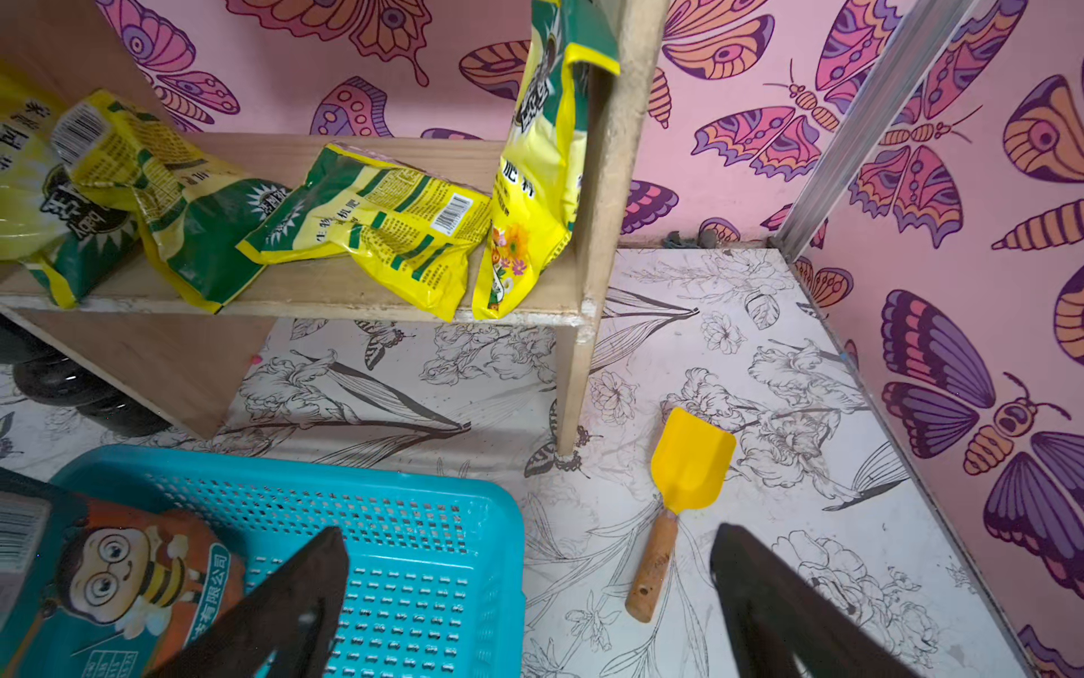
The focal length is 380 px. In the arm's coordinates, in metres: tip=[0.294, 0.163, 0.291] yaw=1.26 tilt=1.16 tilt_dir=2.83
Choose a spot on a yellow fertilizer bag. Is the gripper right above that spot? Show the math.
Yellow fertilizer bag: pixel (370, 208)
Going straight down, the gripper lands at: (536, 635)
Gap right in the picture ≈ -0.112 m
Gap up in the picture ≈ 0.200 m
Picture right, in the arm's axes = (cos(yaw), sin(yaw)) = (cos(1.26), sin(1.26)) = (0.306, 0.952)
Picture up, in the arm's axes = (-sin(yaw), cos(yaw)) = (-0.952, 0.306)
Move = gap right × picture right + gap up × picture up = -0.112 × (0.306, 0.952) + 0.200 × (-0.952, 0.306) = (-0.225, -0.045) m
New position = tip + move = (0.294, 0.163) + (-0.225, -0.045) = (0.069, 0.118) m
Distance to move = √((-0.225)² + (-0.045)²) = 0.229 m
Lined up (within 0.02 m)? 0.229 ≥ 0.02, so no
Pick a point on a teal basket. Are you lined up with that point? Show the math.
Teal basket: pixel (431, 620)
Going straight down, the gripper lands at: (536, 635)
Gap right in the picture ≈ -0.088 m
Gap up in the picture ≈ 0.009 m
Picture right, in the arm's axes = (cos(yaw), sin(yaw)) = (cos(1.26), sin(1.26)) = (0.306, 0.952)
Picture up, in the arm's axes = (-sin(yaw), cos(yaw)) = (-0.952, 0.306)
Move = gap right × picture right + gap up × picture up = -0.088 × (0.306, 0.952) + 0.009 × (-0.952, 0.306) = (-0.035, -0.081) m
New position = tip + move = (0.294, 0.163) + (-0.035, -0.081) = (0.259, 0.082) m
Distance to move = √((-0.035)² + (-0.081)²) = 0.088 m
Lined up (within 0.02 m)? 0.088 ≥ 0.02, so no
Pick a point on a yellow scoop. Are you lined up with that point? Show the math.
Yellow scoop: pixel (694, 450)
Going straight down, the gripper lands at: (536, 635)
Gap right in the picture ≈ 0.164 m
Gap up in the picture ≈ 0.144 m
Picture right, in the arm's axes = (cos(yaw), sin(yaw)) = (cos(1.26), sin(1.26)) = (0.306, 0.952)
Picture up, in the arm's axes = (-sin(yaw), cos(yaw)) = (-0.952, 0.306)
Move = gap right × picture right + gap up × picture up = 0.164 × (0.306, 0.952) + 0.144 × (-0.952, 0.306) = (-0.087, 0.200) m
New position = tip + move = (0.294, 0.163) + (-0.087, 0.200) = (0.207, 0.363) m
Distance to move = √((-0.087)² + 0.200²) = 0.218 m
Lined up (within 0.02 m)? 0.218 ≥ 0.02, so no
